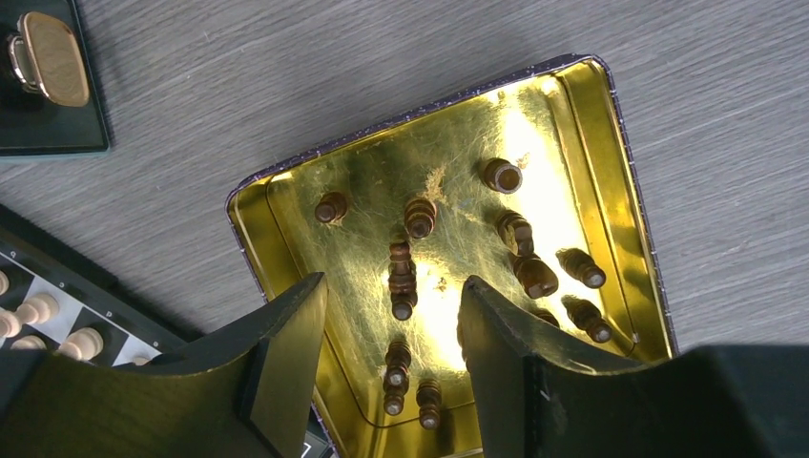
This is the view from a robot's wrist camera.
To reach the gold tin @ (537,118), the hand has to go right.
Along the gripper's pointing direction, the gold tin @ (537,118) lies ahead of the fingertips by 9.9 centimeters.
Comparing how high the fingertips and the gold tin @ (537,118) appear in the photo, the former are lower.
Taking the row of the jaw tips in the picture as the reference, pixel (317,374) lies below it.
